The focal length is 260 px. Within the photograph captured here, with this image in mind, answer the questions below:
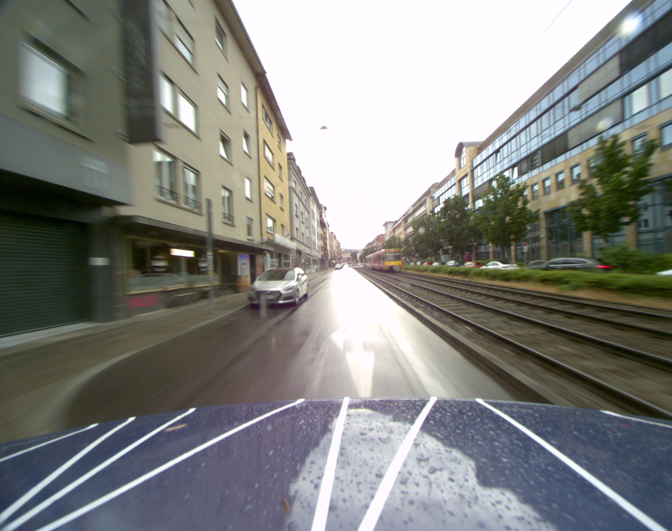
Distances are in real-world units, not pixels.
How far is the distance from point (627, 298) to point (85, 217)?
15939 millimetres

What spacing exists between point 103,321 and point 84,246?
79.7 inches

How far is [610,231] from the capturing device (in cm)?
1581

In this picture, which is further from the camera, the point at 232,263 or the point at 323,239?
the point at 323,239

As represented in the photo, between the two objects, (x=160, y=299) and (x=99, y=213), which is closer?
(x=99, y=213)

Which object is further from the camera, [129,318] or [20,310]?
[129,318]

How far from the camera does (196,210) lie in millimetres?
11938

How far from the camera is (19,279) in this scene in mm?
5813

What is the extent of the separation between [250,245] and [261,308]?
5753 mm

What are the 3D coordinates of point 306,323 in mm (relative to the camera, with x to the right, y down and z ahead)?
(-826, 1681, 7480)

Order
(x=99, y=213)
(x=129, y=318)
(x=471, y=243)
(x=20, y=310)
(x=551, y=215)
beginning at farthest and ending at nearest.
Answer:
(x=471, y=243)
(x=551, y=215)
(x=129, y=318)
(x=99, y=213)
(x=20, y=310)

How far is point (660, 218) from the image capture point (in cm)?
1598

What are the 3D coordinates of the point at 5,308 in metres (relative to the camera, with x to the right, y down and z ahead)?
(-6.73, 0.89, 5.57)

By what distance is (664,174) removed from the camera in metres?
15.5

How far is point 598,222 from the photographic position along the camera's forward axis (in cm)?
1671

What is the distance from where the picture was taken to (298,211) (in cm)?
3391

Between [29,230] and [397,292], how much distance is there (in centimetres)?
1402

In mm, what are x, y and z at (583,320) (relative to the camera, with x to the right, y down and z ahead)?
(7269, 1598, 7177)

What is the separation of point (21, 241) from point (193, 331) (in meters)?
3.90

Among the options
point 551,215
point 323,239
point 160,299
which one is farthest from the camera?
point 323,239

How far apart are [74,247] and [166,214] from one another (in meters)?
3.25

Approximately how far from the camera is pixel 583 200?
58.4ft

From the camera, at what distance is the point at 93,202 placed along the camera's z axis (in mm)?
6342
